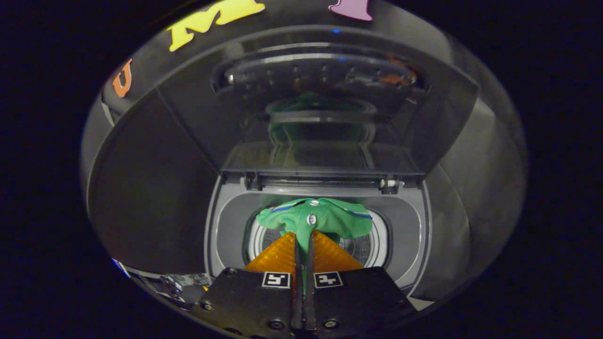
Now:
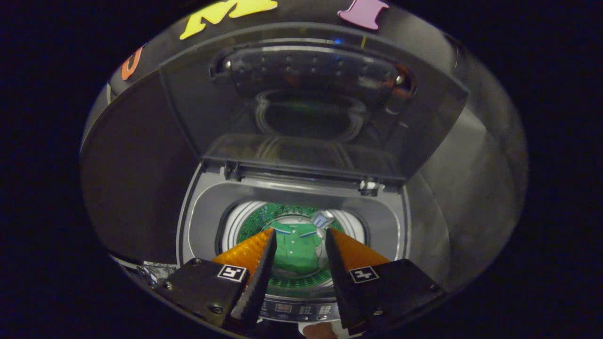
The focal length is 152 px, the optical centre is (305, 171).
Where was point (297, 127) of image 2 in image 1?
[313, 132]
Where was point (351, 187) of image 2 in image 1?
[372, 186]
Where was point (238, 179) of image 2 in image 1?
[259, 188]
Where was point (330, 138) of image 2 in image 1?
[346, 140]
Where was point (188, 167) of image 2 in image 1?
[207, 181]
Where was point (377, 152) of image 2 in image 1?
[394, 150]
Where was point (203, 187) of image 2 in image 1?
[226, 198]
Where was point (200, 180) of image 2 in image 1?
[221, 192]
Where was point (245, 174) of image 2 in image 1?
[266, 183]
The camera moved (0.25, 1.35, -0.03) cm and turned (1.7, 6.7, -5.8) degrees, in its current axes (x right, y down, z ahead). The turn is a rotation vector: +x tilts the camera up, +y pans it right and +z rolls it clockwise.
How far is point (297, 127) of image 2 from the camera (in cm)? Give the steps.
Match in image 1: (313, 132)
Lens distortion: too large to triangulate
Estimated depth ≈ 17.1 cm
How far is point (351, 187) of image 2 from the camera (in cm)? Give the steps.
Match in image 1: (372, 186)
Lens distortion: small
Corrected for the turn = (372, 186) rotated by (-1.7, -6.7, 5.8) degrees = (350, 195)
Shift in y = 195 − 187 = 8 px, too small to triangulate
Estimated depth ≈ 21.3 cm
